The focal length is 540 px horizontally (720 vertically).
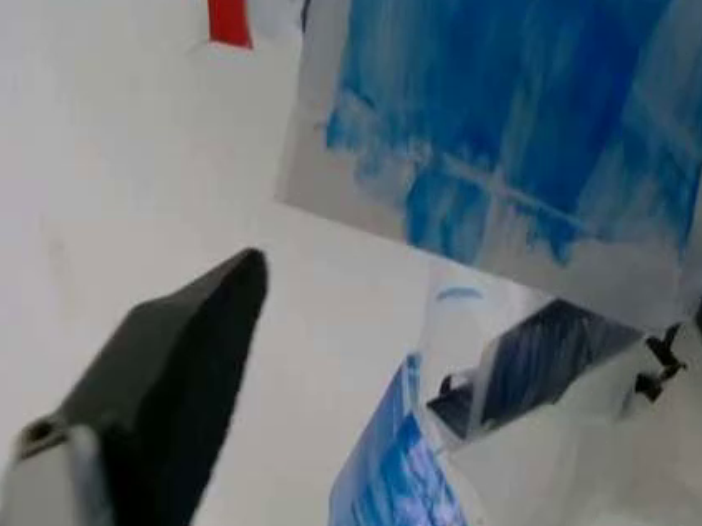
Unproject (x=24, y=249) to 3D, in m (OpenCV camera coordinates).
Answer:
(-0.250, -0.008, 0.447)

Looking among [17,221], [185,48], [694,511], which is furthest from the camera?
[17,221]

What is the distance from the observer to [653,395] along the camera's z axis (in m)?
0.204

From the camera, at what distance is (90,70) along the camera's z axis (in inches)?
12.93

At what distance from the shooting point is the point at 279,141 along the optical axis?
276 millimetres

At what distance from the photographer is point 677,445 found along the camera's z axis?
213 mm

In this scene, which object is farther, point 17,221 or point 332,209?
point 17,221

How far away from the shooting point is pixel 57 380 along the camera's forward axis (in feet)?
1.668

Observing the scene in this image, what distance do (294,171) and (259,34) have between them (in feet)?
0.170

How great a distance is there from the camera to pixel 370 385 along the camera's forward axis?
309 mm

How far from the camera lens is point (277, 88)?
26.4 centimetres

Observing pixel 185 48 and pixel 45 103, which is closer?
pixel 185 48

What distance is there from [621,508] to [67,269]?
1.290ft

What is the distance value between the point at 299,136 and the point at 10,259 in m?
0.316

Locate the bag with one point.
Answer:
(553, 78)

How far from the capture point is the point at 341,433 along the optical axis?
1.117 ft

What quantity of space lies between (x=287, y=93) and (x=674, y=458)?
0.214 m

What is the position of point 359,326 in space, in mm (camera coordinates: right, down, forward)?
(5, 25, 296)
